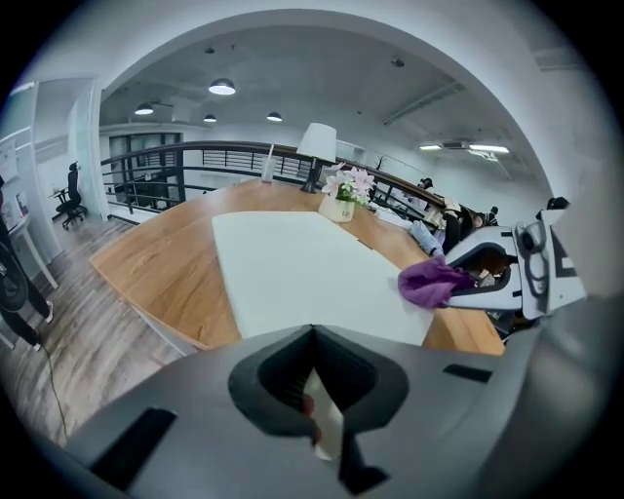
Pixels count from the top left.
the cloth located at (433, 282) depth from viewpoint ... 0.14 m.
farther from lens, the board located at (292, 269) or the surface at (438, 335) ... The surface at (438, 335).
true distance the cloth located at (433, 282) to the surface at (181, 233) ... 0.46 m.
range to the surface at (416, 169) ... 4.54 m.
